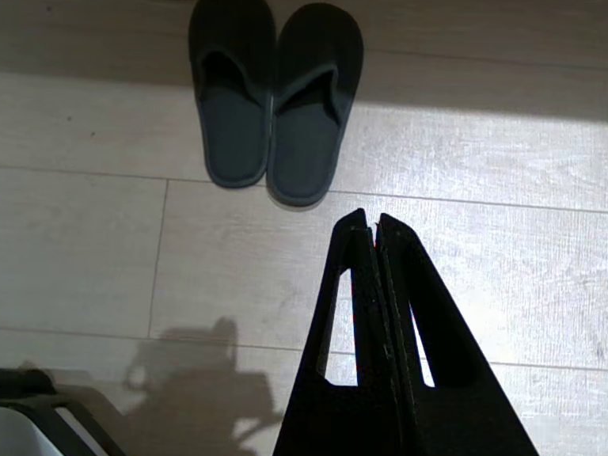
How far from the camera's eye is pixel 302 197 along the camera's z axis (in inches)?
24.69

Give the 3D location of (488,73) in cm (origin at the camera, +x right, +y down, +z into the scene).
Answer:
(24.4, -20.4, 66.5)

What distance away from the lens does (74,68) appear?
26.81 inches

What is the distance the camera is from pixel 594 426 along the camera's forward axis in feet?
1.89

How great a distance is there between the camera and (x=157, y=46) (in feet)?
2.24

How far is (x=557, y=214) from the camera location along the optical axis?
2.054 ft

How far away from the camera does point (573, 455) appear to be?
0.57m

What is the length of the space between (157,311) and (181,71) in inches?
12.12

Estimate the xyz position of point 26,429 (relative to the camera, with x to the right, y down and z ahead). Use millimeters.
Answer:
(-190, 139, 355)

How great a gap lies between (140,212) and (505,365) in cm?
48.1

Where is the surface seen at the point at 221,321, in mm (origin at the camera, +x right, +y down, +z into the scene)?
(-98, 111, 614)

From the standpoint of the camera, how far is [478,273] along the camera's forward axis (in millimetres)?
615

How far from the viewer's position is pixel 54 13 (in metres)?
0.70

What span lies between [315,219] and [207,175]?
146 mm

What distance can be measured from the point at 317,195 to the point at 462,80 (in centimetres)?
24.9

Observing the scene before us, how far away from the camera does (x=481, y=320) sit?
0.60 metres

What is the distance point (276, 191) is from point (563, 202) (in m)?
0.36

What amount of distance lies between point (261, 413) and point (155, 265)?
21.8cm
